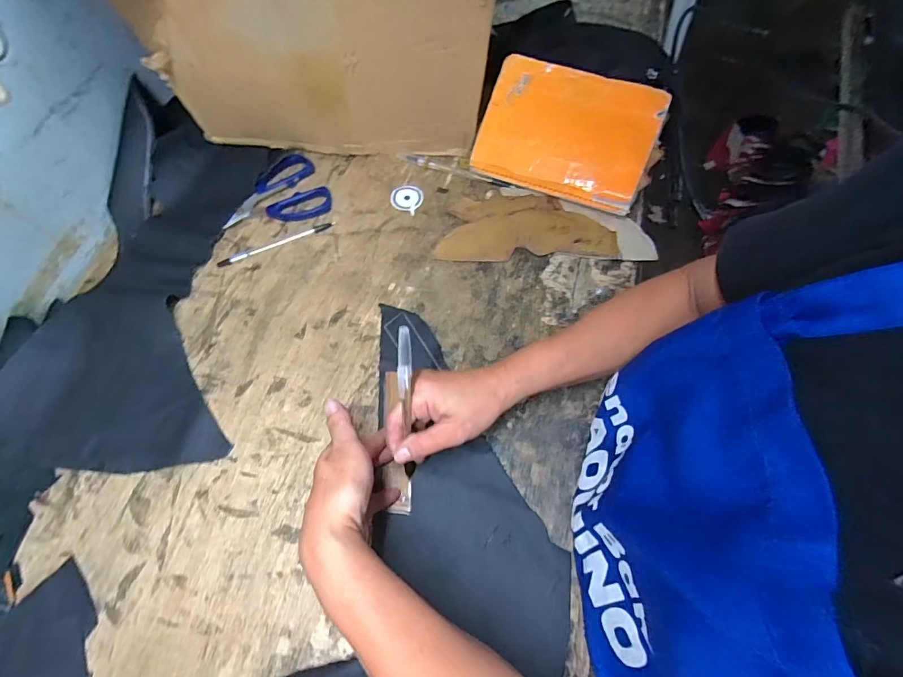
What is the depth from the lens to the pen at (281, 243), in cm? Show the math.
Edges: (217, 265), (332, 223)
Actual size across the line of sight ≈ 14.6 cm
Size in the image = √((332 − 217)² + (265 − 223)²) = 122 px
Focal length ≈ 450 px
Depth = focal length × actual size / size in the image = 450 × 14.6 / 122 = 53.9 cm
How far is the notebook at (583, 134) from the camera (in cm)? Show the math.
Edges: (487, 105), (652, 153)
Actual size across the line of sight ≈ 20.5 cm
Size in the image = √((652 − 487)² + (153 − 105)²) = 172 px
Depth = focal length × actual size / size in the image = 450 × 20.5 / 172 = 53.6 cm
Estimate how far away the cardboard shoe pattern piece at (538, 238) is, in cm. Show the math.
Edges: (437, 244), (616, 238)
Actual size across the line of sight ≈ 21.1 cm
Size in the image = √((616 − 437)² + (244 − 238)²) = 179 px
Depth = focal length × actual size / size in the image = 450 × 21.1 / 179 = 53.0 cm
